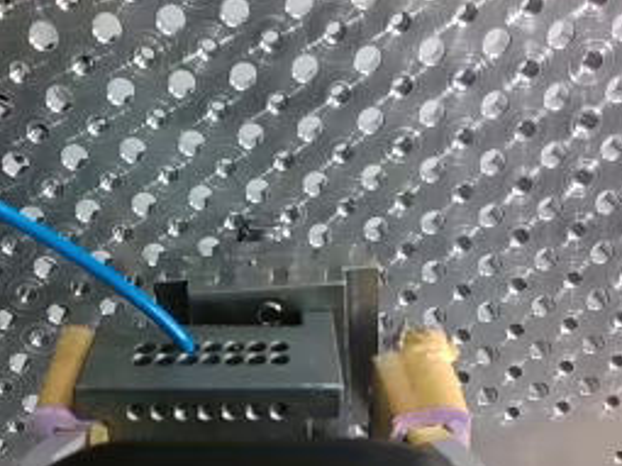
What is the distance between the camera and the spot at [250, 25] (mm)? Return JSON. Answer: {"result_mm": 243}
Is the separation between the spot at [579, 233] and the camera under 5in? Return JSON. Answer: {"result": false}
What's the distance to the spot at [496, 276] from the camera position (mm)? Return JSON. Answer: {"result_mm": 297}
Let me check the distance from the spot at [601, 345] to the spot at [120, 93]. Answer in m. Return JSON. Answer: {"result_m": 0.217}
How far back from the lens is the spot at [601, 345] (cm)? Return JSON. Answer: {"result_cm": 31.4}
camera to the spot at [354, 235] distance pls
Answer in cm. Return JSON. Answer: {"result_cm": 28.2}
